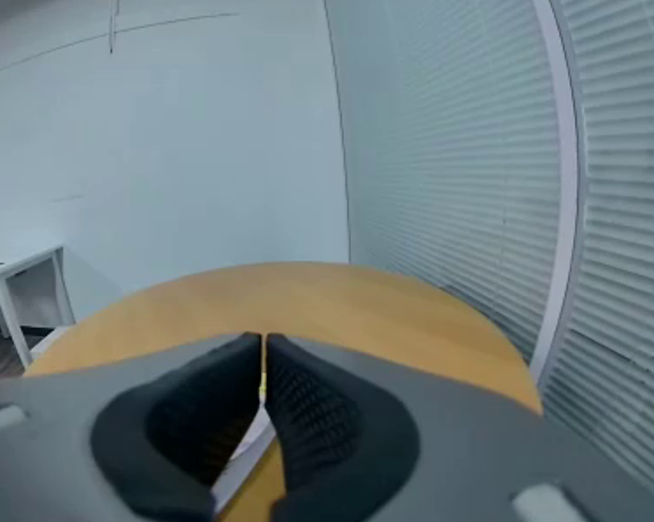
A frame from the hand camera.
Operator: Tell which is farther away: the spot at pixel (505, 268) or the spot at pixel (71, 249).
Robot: the spot at pixel (71, 249)
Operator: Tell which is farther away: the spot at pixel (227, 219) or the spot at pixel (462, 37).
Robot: the spot at pixel (227, 219)
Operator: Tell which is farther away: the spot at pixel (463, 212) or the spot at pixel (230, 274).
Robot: the spot at pixel (230, 274)
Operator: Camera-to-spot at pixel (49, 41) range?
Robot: 80.0 cm
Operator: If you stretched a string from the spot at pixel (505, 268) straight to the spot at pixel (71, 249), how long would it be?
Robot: 229.5 cm
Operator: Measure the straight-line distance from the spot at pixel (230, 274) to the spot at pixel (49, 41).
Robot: 224.2 cm
